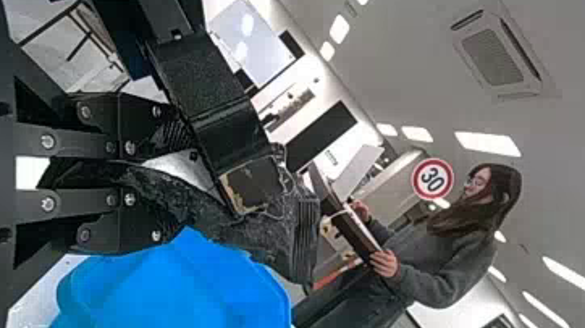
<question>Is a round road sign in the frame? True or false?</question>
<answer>True</answer>
